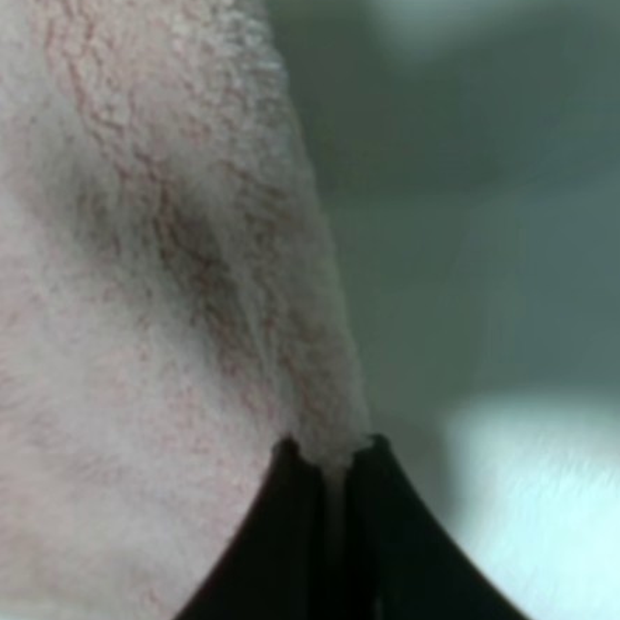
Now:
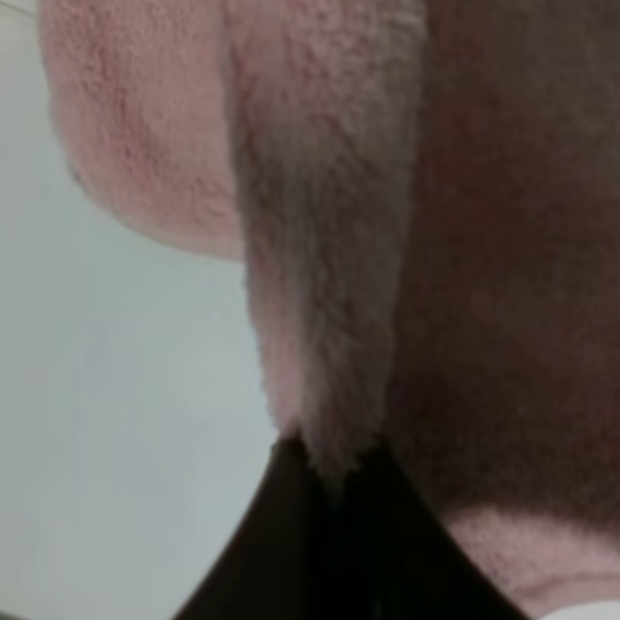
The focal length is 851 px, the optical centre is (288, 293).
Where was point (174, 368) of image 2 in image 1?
out of view
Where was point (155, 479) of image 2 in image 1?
out of view
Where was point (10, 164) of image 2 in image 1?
out of view
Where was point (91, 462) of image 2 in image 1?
out of view
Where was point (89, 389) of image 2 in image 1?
out of view
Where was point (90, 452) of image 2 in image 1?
out of view
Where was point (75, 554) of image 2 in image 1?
out of view
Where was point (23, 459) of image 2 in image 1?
out of view
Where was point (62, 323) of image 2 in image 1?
out of view
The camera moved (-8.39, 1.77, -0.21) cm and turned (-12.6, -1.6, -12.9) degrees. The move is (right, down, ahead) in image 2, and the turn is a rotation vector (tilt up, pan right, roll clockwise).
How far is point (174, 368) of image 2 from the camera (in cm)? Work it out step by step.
Same point in image 1: out of view, so can't triangulate
Depth ≈ 25.4 cm
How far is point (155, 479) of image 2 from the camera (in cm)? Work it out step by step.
Same point in image 1: out of view, so can't triangulate
Depth ≈ 27.6 cm
